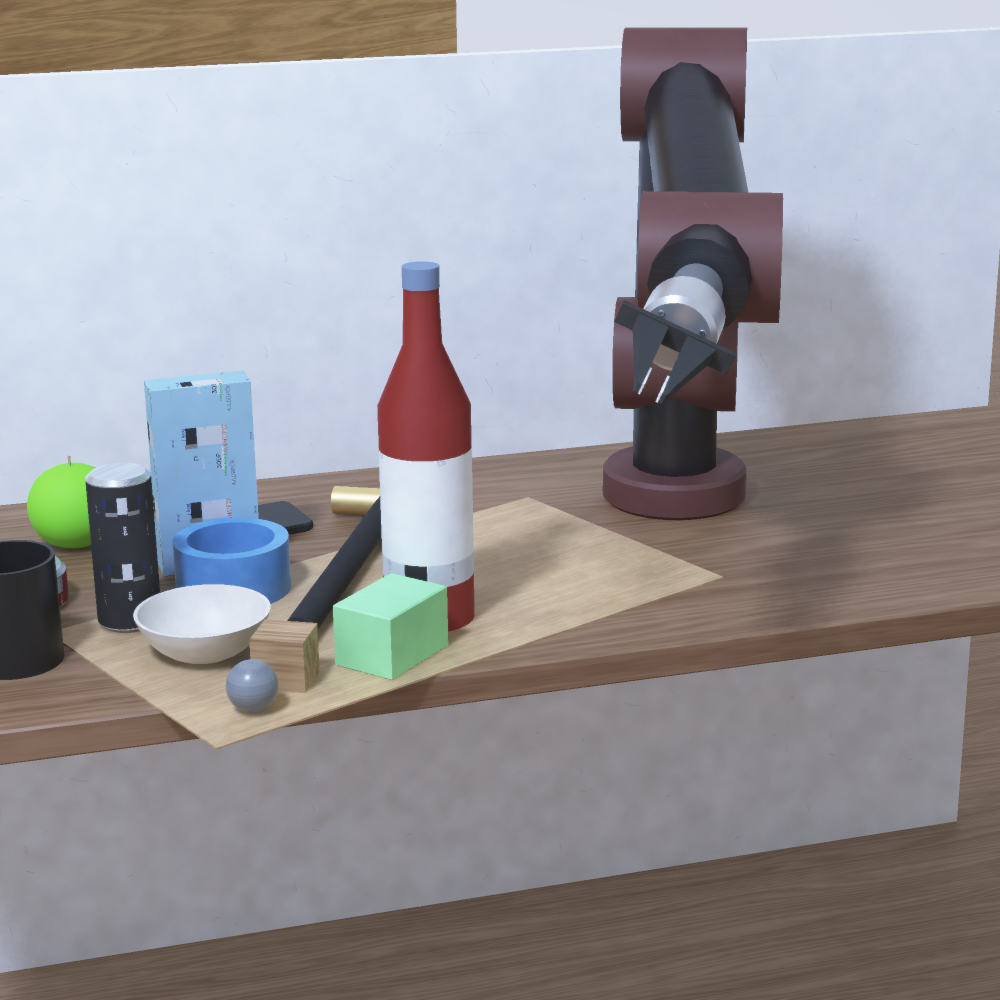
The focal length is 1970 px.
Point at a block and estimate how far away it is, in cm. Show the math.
Position in the image: (390, 626)
Edge pixels: (334, 626), (447, 626)
Span in the image = 447 - 334 = 113 px
Actual span ≈ 9.5 cm
Depth = focal length · actual span / span in the image = 1970 · 9.5 / 113 = 165.6 cm
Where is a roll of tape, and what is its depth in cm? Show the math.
Position in the image: (247, 562)
Edge pixels: (174, 561), (289, 561)
Span in the image = 289 - 174 = 115 px
Actual span ≈ 9.8 cm
Depth = focal length · actual span / span in the image = 1970 · 9.8 / 115 = 167.9 cm
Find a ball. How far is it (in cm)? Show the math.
Position in the image: (251, 685)
Edge pixels: (233, 667), (270, 704)
Span in the image = √((270 - 233)² + (704 - 667)²) = 52 px
Actual span ≈ 4.0 cm
Depth = focal length · actual span / span in the image = 1970 · 4.0 / 52 = 151.5 cm
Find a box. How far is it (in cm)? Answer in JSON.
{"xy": [199, 453], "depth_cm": 173.0}
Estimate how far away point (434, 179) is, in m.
2.10
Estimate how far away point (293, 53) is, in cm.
614.1
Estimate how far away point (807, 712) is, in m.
2.46
